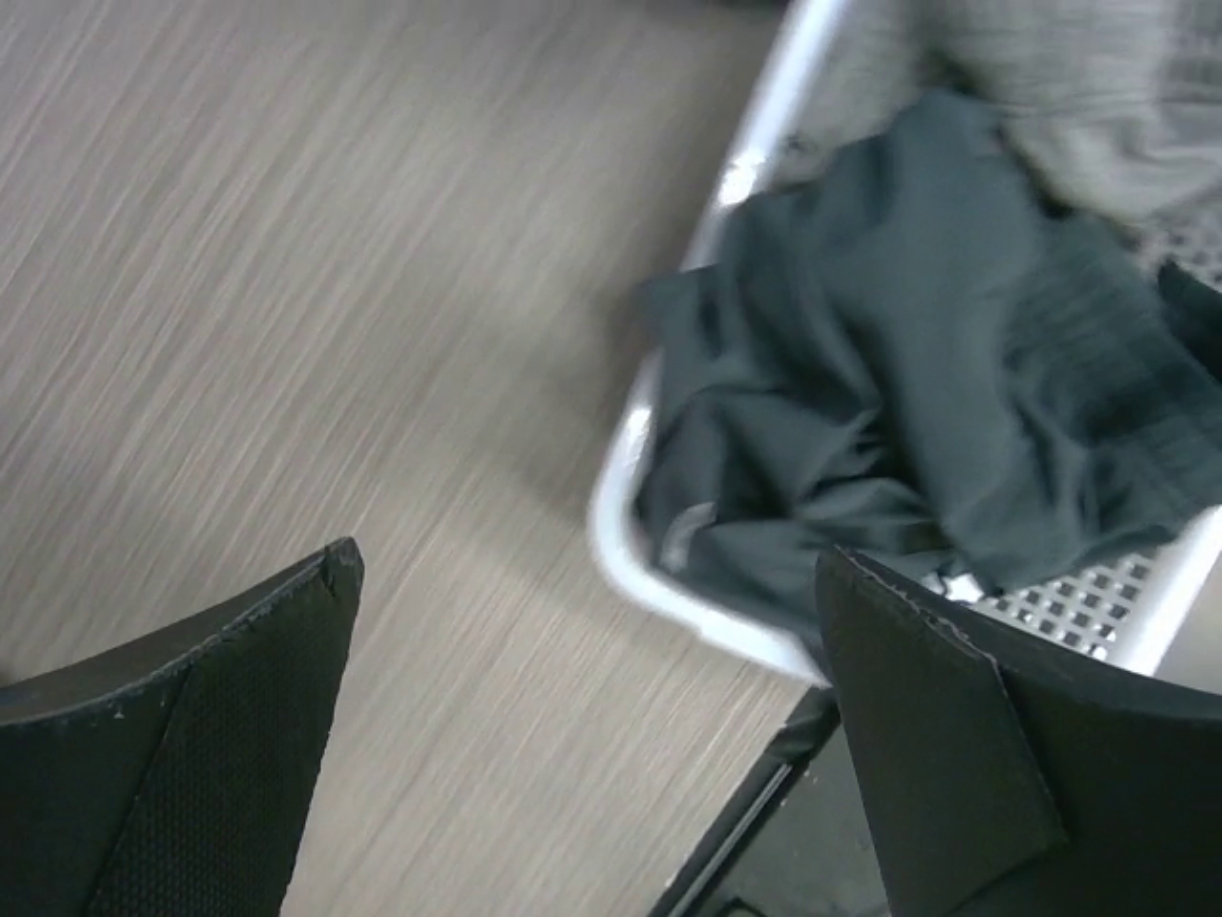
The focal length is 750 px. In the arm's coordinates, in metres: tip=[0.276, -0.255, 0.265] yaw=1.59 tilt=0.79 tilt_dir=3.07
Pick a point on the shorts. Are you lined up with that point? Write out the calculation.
Shorts: at (917, 383)
Going straight down, the gripper lands at: (560, 454)
Gap right in the picture ≈ 0.116 m
Gap up in the picture ≈ 0.035 m
Picture right, in the arm's axes = (cos(yaw), sin(yaw)) = (cos(1.59), sin(1.59)) = (-0.019, 1.000)
Picture up, in the arm's axes = (-sin(yaw), cos(yaw)) = (-1.000, -0.019)
Move = gap right × picture right + gap up × picture up = 0.116 × (-0.019, 1.000) + 0.035 × (-1.000, -0.019) = (-0.037, 0.115) m
New position = tip + move = (0.276, -0.255) + (-0.037, 0.115) = (0.239, -0.140) m
Length of the move = √((-0.037)² + 0.115²) = 0.121 m
Lined up (within 0.02 m)? 0.121 ≥ 0.02, so no
